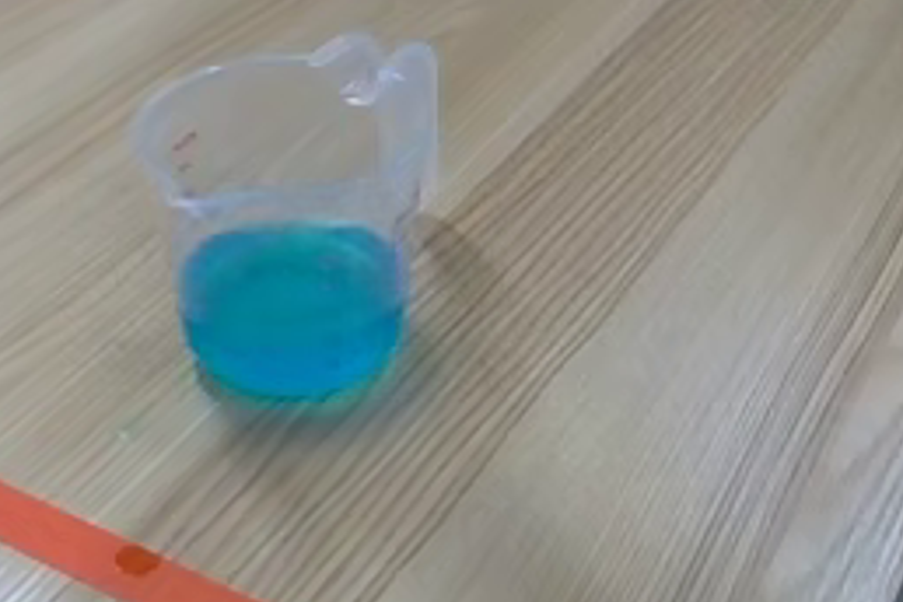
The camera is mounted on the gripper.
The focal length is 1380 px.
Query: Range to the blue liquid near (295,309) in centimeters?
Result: 42.9
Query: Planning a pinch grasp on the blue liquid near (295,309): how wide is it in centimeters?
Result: 7.1
